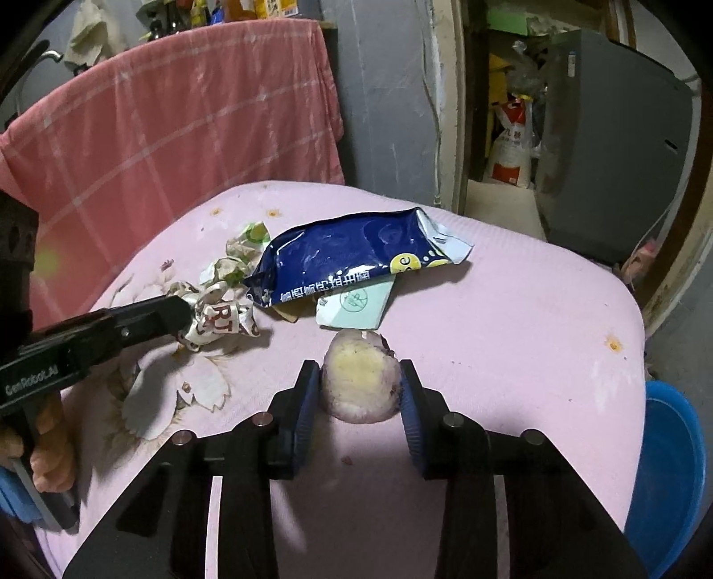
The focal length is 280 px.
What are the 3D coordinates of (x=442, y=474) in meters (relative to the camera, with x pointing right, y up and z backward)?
(0.025, -0.050, -0.062)

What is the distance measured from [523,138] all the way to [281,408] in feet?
4.991

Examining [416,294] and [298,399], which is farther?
[416,294]

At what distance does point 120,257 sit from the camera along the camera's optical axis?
0.798 ft

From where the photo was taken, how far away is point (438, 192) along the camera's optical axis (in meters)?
0.597

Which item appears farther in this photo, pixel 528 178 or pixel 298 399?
pixel 528 178

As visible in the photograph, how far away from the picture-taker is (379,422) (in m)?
0.109

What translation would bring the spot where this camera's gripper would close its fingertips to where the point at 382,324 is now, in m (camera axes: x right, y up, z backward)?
(0.014, 0.022, -0.016)

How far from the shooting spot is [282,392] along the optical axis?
3.73 inches

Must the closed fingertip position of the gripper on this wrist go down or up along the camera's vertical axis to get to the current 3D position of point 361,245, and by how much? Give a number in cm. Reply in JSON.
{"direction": "up", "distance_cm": 6.5}

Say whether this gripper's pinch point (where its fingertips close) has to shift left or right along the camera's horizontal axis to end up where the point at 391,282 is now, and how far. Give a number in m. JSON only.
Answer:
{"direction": "right", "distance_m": 0.019}

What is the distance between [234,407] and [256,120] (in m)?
0.405

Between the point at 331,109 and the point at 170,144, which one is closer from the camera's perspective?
the point at 170,144

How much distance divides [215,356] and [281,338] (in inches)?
1.61

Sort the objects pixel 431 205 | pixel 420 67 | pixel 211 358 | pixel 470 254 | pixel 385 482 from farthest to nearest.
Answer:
pixel 431 205 > pixel 420 67 > pixel 470 254 > pixel 211 358 > pixel 385 482

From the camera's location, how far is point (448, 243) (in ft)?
0.482

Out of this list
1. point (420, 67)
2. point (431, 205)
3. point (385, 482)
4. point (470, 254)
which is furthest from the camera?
point (431, 205)

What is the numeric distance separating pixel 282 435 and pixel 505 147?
151.9 centimetres

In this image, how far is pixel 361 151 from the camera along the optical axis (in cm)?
60.5

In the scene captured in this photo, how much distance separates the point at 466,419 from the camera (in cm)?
7.5

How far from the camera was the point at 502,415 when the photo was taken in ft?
0.323

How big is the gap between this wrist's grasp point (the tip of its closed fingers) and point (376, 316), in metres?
0.032

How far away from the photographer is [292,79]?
352 mm

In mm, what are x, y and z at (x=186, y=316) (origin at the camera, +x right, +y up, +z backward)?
(-90, -10, -127)

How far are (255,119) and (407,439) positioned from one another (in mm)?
441

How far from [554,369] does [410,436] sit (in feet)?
0.273

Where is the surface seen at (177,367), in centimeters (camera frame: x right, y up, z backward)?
(-10.2, -4.1, -13.1)
